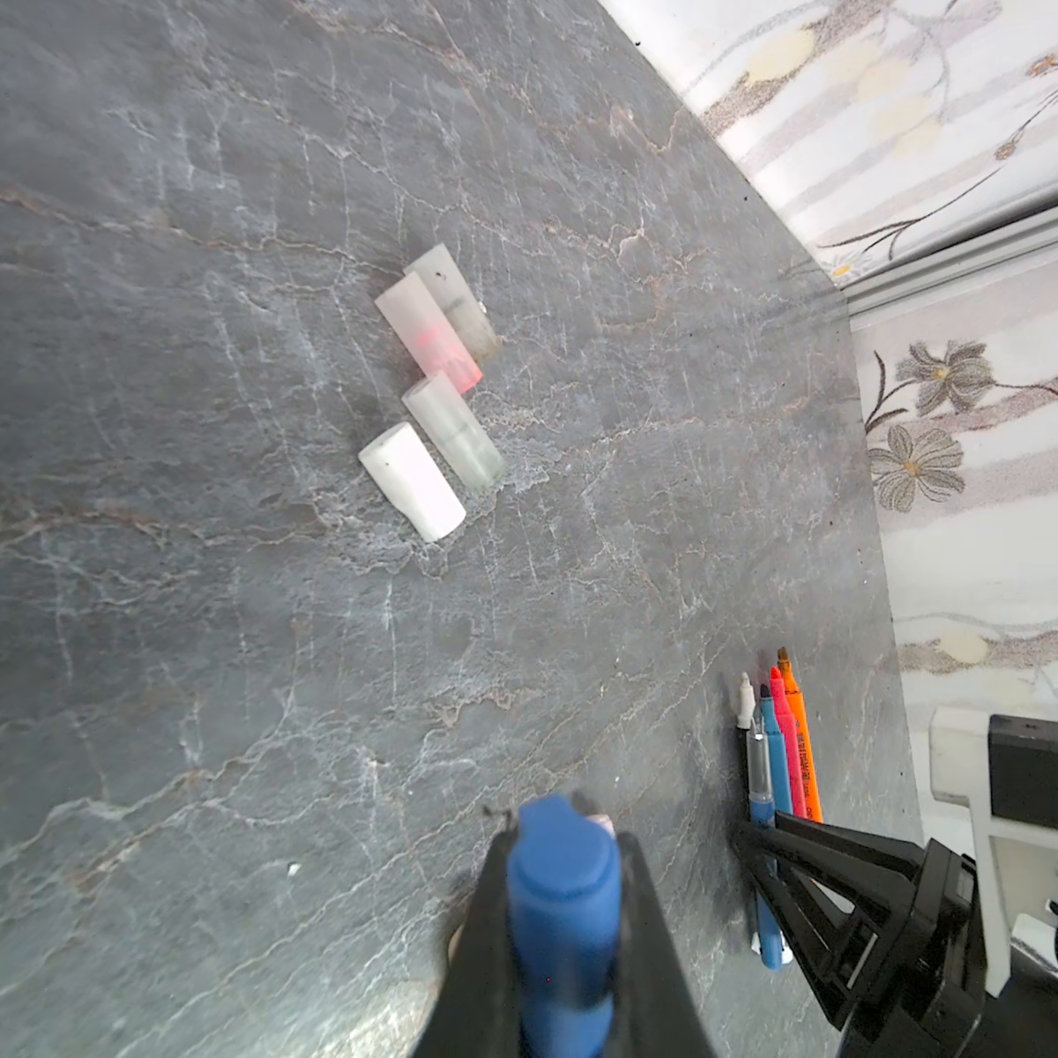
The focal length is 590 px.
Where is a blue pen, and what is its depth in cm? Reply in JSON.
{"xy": [757, 736], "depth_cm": 31.1}
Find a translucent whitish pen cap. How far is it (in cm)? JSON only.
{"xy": [399, 465], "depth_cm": 16.3}
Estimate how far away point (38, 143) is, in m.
0.120
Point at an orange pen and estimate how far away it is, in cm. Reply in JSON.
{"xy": [793, 692], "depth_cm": 36.3}
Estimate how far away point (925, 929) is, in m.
0.227
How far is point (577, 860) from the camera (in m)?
0.069
